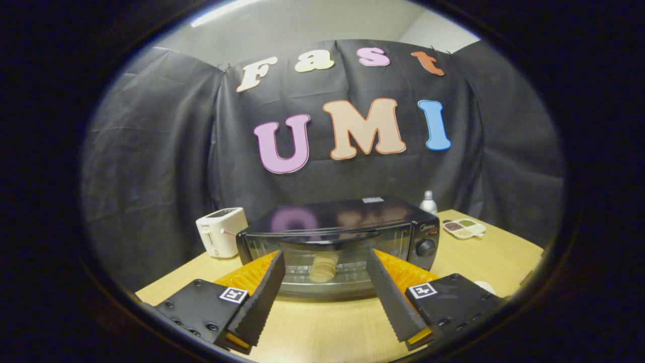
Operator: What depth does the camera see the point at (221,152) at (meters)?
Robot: I'd say 0.790 meters.
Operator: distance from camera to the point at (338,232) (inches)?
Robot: Looks like 8.9 inches.
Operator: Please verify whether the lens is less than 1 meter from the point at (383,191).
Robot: Yes
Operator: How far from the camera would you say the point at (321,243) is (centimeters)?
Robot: 20.9 centimeters from the camera.
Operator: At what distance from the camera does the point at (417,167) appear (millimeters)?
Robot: Depth: 686 millimeters.
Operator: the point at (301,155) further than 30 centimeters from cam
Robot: Yes
